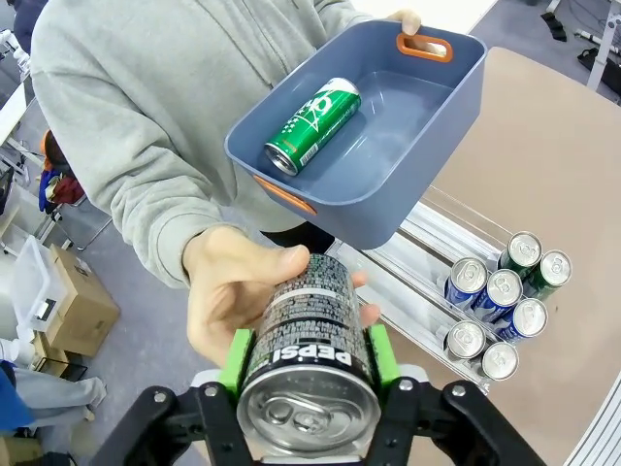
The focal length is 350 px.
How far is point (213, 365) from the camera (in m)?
1.562
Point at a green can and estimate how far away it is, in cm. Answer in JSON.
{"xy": [313, 125], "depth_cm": 38.5}
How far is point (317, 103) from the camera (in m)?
0.389
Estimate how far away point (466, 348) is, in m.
0.412
